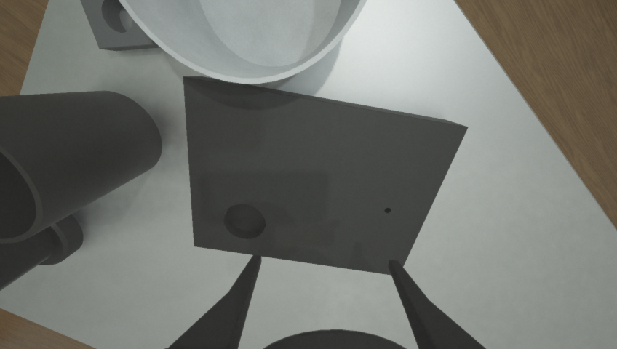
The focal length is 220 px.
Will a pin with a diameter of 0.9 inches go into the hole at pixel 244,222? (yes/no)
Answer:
yes
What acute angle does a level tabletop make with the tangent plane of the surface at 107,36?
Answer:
~0 degrees
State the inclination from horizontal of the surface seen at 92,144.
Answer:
~90 degrees
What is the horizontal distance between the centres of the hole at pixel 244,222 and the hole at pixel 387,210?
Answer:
~5.2 inches
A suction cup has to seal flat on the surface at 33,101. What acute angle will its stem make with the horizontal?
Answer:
~0 degrees
